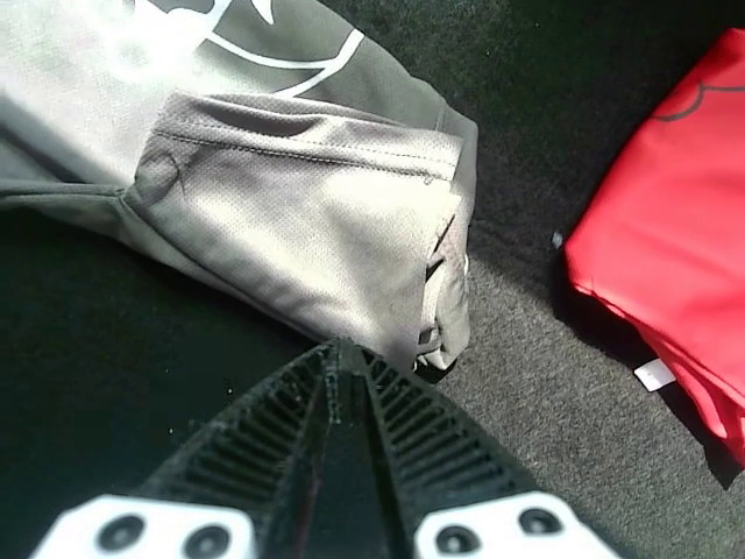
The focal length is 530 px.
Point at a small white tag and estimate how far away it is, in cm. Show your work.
Location: (654, 373)
Opposite edges: (647, 362), (661, 388)
Apparent size = sqrt((661 - 647)^2 + (388 - 362)^2) = 30 px
Actual size ≈ 1.5 cm
Depth = focal length * actual size / apparent size = 530 * 1.5 / 30 = 26.5 cm
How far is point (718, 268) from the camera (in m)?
0.24
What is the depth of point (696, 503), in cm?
28.2
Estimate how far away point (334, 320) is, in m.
0.22
